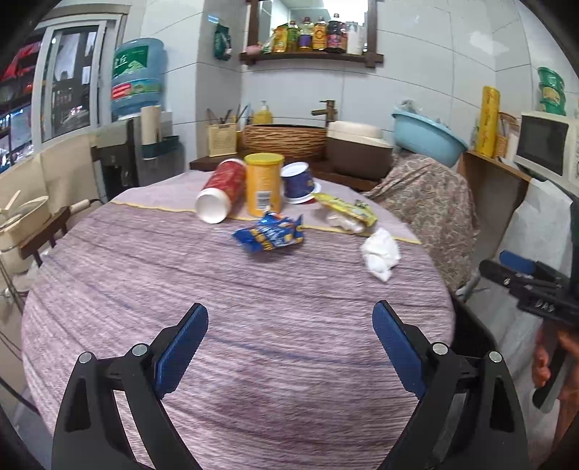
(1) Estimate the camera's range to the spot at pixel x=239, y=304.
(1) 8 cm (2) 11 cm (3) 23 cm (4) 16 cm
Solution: (3)
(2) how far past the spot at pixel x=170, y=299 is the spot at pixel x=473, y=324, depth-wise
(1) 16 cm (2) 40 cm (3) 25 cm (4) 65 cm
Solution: (1)
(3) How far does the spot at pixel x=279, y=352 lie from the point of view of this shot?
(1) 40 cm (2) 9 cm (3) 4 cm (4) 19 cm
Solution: (4)
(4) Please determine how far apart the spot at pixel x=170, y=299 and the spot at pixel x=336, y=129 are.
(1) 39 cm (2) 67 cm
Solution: (2)
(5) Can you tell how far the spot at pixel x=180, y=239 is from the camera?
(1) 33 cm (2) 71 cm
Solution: (1)
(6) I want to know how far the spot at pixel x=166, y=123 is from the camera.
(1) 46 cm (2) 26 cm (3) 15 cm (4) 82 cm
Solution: (4)
